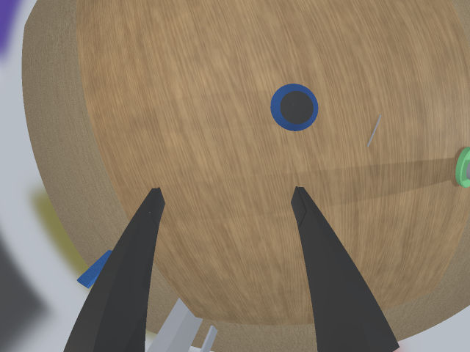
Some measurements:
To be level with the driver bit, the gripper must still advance fourteen centimetres.
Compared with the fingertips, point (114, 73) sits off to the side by twenty-six centimetres left.
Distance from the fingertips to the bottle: ten centimetres.
